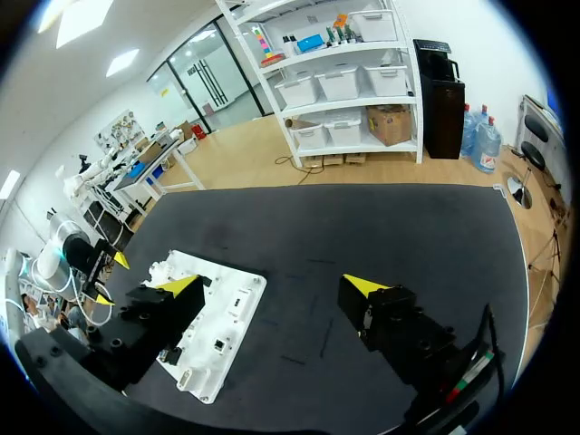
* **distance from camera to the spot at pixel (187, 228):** 493 mm.
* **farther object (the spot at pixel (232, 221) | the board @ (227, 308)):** The spot at pixel (232, 221).
